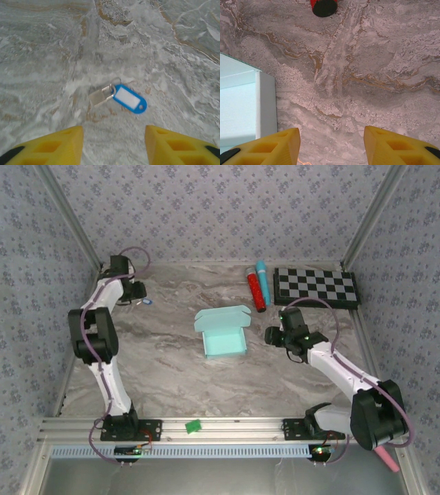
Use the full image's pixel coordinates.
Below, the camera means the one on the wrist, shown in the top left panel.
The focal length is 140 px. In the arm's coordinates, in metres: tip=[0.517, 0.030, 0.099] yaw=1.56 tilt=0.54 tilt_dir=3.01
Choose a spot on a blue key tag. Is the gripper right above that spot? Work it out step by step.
Blue key tag: pixel (129, 99)
Where the gripper would land: (109, 116)
Offset right in the picture ≈ 0.026 m
Offset up in the picture ≈ 0.020 m
Picture right, in the arm's axes = (cos(yaw), sin(yaw)) = (cos(1.56), sin(1.56)) = (0.011, 1.000)
Picture up, in the arm's axes = (-sin(yaw), cos(yaw)) = (-1.000, 0.011)
Move = offset right · picture right + offset up · picture up = 0.026 · (0.011, 1.000) + 0.020 · (-1.000, 0.011) = (-0.020, 0.026) m
Goal = tip + move = (0.517, 0.030) + (-0.020, 0.026) = (0.497, 0.056) m
Length of the move = √((-0.020)² + 0.026²) = 0.033 m
Lined up (within 0.02 m)? 0.033 ≥ 0.02, so no
